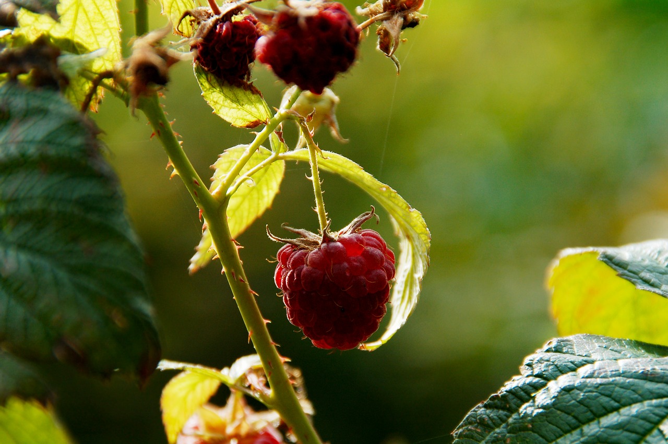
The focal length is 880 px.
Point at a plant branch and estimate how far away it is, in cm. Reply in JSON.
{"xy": [236, 270], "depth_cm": 12.5}
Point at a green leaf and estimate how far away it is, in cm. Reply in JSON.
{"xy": [403, 229], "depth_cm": 14.3}
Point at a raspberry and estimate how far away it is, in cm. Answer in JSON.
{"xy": [336, 284], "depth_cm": 14.7}
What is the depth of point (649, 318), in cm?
16.1
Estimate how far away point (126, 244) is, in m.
0.097
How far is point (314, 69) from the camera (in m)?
0.117
